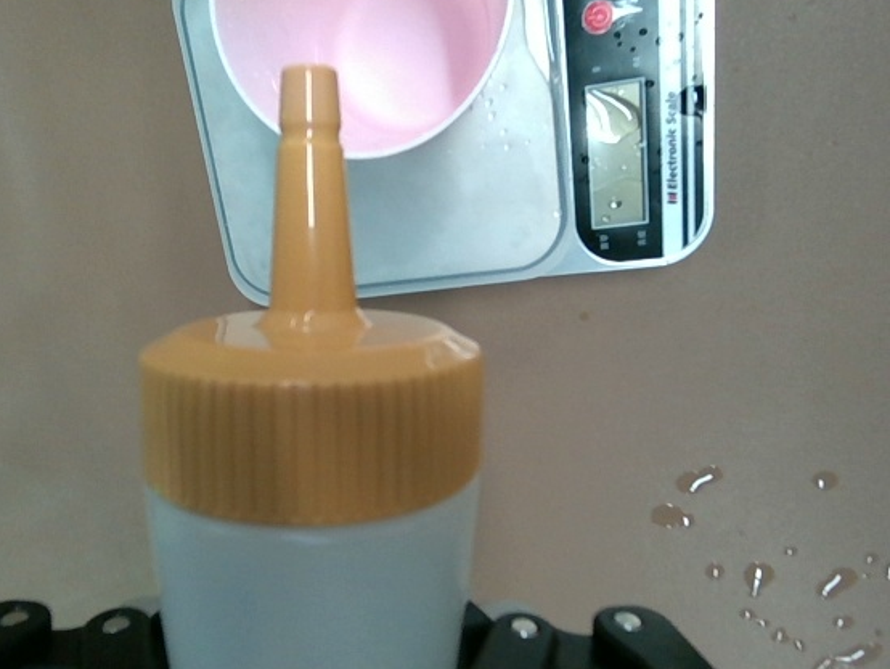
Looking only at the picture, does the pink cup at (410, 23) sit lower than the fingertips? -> No.
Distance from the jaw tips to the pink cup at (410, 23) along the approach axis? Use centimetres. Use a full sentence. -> Projected onto the approach axis, the distance from the fingertips to the pink cup at (410, 23) comes to 7.8cm.
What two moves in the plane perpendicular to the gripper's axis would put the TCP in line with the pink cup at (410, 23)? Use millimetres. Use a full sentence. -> In the gripper's own frame, pointing the fingers straight at the pink cup at (410, 23) calls for a shift of 23mm to the right and 165mm up.
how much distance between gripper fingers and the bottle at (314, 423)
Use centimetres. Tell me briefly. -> Straight-line range from the fingertips to the bottle at (314, 423): 9.4cm.
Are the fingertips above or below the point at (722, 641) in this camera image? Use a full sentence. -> The fingertips appear above the point at (722, 641) in the camera image.
